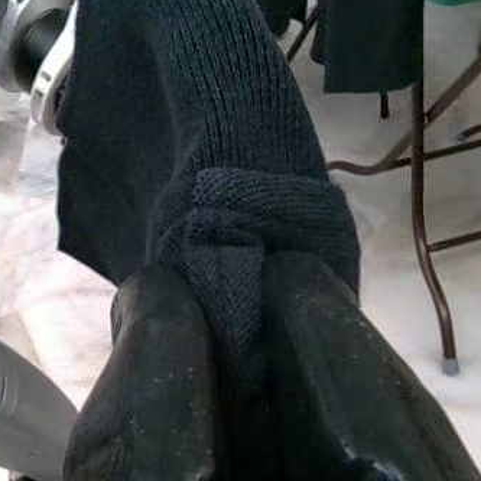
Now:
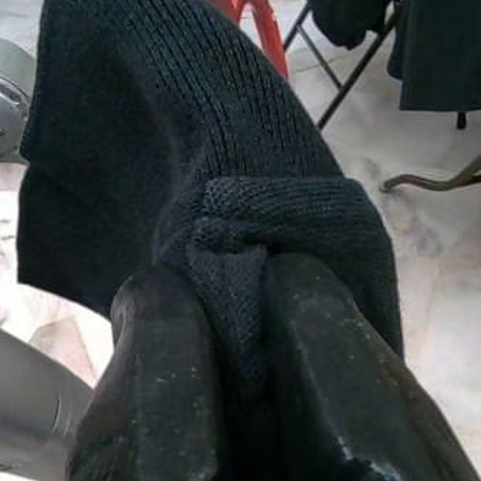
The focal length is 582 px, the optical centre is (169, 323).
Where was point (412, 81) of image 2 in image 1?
[333, 65]
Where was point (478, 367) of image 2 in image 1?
[410, 340]
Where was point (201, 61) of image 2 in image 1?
moved
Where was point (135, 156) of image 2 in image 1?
moved
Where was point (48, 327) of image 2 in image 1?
out of view
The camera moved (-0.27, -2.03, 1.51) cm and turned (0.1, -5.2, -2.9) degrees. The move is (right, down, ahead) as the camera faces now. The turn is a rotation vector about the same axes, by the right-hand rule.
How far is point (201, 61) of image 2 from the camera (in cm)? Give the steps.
Same point in image 1: it moved, so can't triangulate
Estimated depth ~ 9.8 cm
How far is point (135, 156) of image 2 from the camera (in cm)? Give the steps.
Same point in image 1: it moved, so can't triangulate
Estimated depth ~ 12.2 cm
